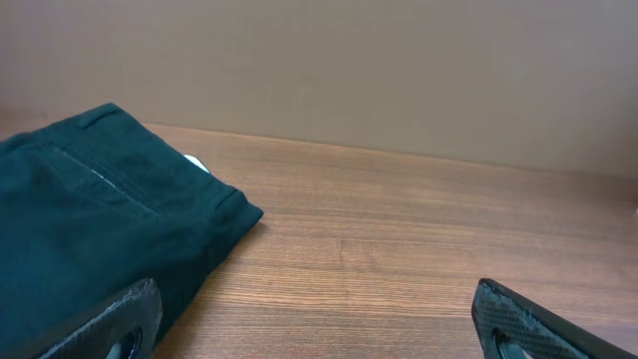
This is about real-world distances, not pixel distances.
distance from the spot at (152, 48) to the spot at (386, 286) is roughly 0.51 m
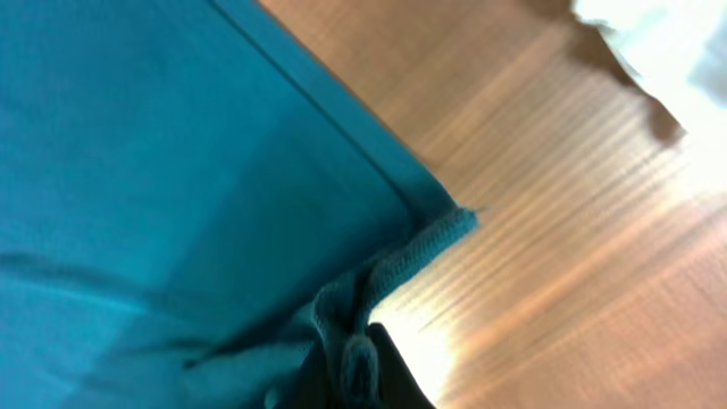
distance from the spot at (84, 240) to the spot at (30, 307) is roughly 0.09 m
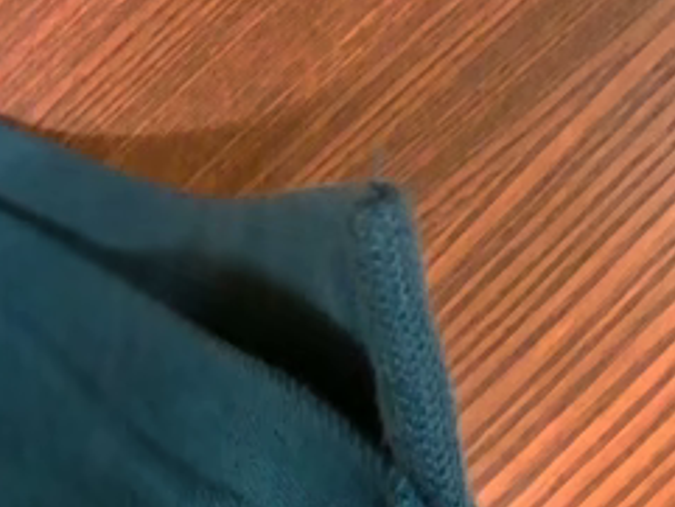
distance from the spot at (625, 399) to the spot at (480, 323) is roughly 0.04 m
